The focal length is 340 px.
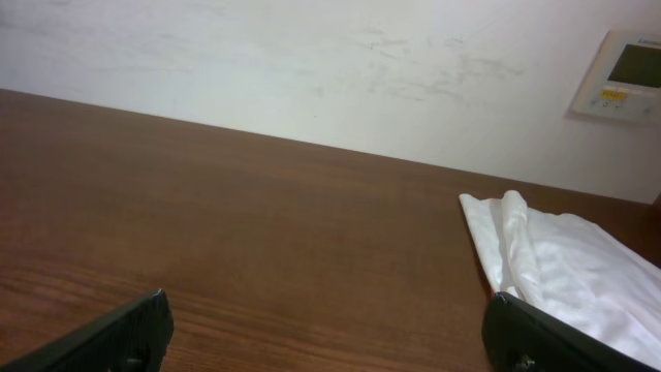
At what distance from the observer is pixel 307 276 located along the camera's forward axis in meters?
0.336

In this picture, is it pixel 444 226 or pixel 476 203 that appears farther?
pixel 476 203

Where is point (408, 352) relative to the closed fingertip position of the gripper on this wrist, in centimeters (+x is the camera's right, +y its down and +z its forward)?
(6.8, 10.5, 18.3)

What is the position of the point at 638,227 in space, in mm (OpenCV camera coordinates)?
(497, 69, 530)

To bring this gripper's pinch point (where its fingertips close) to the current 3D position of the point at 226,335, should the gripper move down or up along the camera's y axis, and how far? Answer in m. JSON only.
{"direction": "down", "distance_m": 0.086}

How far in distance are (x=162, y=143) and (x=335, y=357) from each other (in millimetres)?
440

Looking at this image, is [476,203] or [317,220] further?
[476,203]

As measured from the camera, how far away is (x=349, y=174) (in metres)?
0.542

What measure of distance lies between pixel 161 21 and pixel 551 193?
2.421 feet

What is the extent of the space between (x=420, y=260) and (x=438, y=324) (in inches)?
3.40

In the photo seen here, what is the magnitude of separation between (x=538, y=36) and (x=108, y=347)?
62.9 centimetres

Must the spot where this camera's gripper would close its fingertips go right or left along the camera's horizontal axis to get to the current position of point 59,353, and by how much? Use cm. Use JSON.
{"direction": "left", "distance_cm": 4.7}

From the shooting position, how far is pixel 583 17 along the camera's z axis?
1.598 feet

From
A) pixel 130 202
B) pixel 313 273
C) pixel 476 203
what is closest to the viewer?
pixel 313 273

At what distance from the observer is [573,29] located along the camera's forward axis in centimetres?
49.6

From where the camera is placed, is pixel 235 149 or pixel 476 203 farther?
pixel 235 149

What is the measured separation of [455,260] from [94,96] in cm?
69.3

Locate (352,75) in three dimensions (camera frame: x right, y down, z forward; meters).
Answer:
(0.043, -0.184, 0.567)

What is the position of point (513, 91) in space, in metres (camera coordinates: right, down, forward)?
(0.307, -0.154, 0.549)

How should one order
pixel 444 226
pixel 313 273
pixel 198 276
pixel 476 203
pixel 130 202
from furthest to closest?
1. pixel 476 203
2. pixel 444 226
3. pixel 130 202
4. pixel 313 273
5. pixel 198 276

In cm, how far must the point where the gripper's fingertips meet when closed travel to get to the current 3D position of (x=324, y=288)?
24.0

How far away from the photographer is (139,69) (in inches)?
23.62

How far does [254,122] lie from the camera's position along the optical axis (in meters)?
0.625

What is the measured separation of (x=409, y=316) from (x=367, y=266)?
71 millimetres

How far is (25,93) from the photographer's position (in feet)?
2.101

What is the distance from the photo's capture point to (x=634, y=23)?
0.483 m

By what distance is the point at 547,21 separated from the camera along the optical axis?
496 mm
